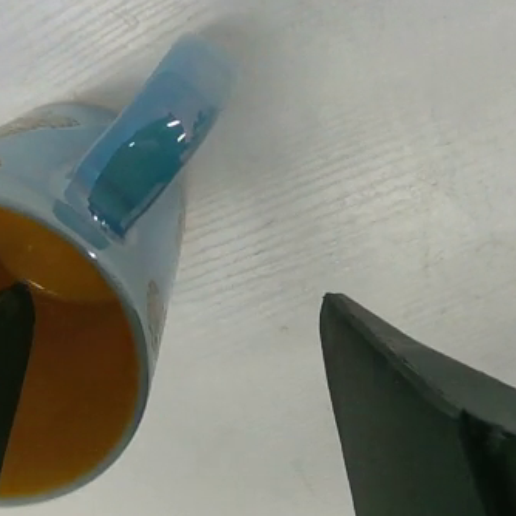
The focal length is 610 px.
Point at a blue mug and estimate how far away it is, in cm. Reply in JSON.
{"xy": [88, 173], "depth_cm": 13.2}
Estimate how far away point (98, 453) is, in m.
0.148
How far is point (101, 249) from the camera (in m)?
0.129
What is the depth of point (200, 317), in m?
0.259
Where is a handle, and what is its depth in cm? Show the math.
Pixel: (139, 155)
Opposite edges: (125, 109), (188, 160)
Size in pixels = √((188 - 125)² + (160 - 109)²) = 81 px
Actual size ≈ 1.8 cm
Depth = focal length × actual size / size in pixels = 610 × 1.8 / 81 = 13.6 cm
